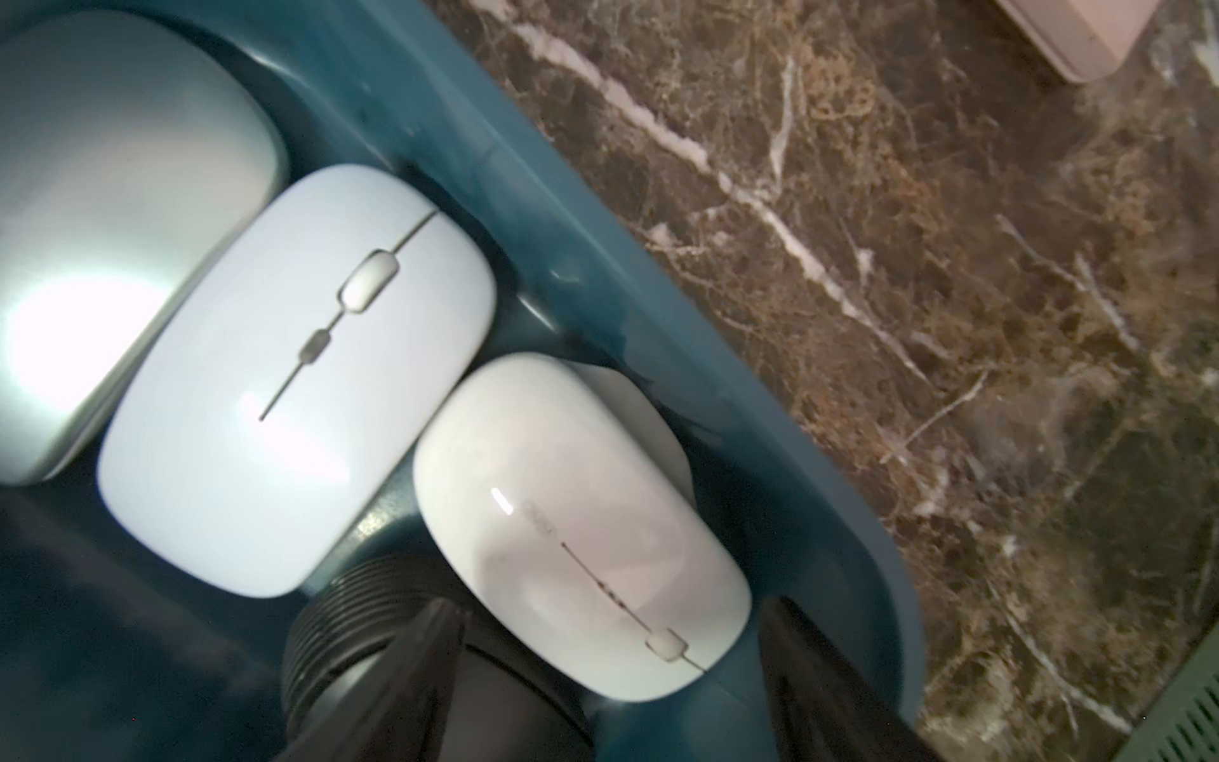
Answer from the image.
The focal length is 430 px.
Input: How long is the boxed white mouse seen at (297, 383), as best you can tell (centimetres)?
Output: 10.8 cm.
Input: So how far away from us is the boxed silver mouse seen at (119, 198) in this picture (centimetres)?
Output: 9.4 cm.
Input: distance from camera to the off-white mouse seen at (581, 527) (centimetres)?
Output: 10.5 cm.
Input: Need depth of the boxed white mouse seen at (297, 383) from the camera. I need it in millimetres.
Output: 100 mm.
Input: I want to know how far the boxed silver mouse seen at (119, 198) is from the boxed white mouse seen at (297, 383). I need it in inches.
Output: 2.1 in.
